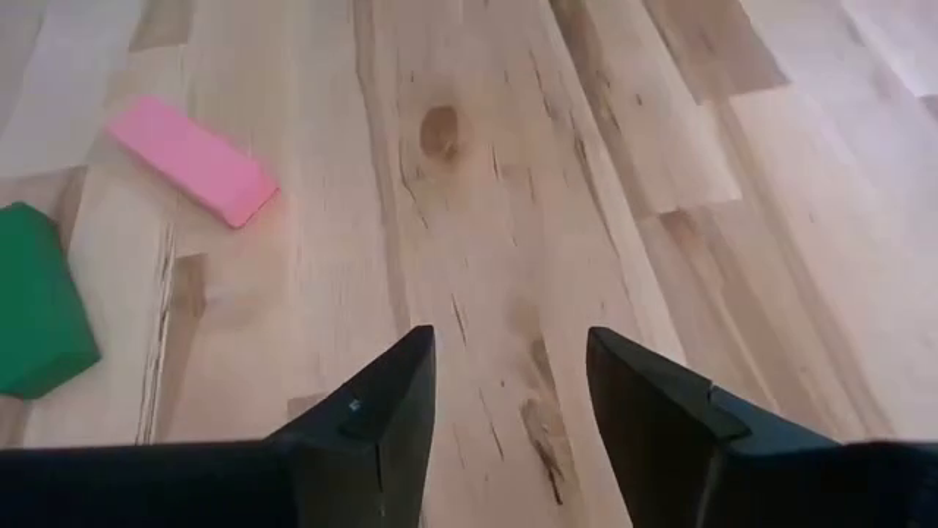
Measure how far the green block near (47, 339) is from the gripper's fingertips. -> 16 cm
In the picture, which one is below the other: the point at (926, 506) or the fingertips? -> the point at (926, 506)
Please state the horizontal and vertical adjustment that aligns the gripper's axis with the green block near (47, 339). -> left 15 cm, then down 2 cm
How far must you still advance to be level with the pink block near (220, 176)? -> 9 cm
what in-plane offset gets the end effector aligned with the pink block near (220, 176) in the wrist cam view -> left 11 cm, then up 2 cm
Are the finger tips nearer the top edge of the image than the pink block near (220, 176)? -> no
